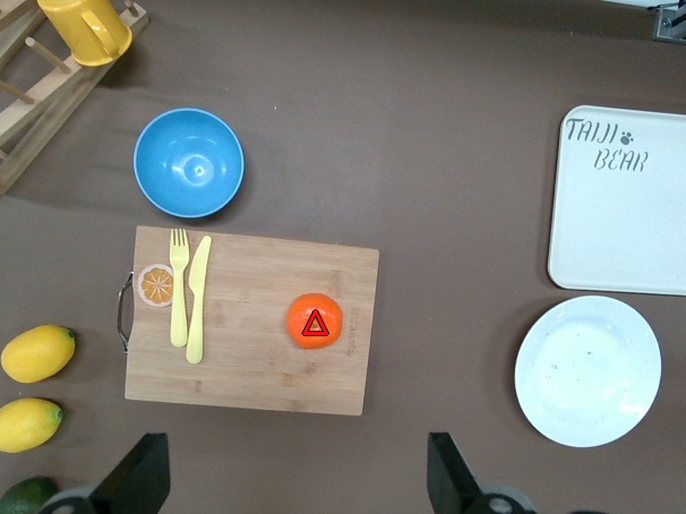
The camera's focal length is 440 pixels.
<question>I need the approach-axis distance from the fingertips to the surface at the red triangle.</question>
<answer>382 millimetres</answer>
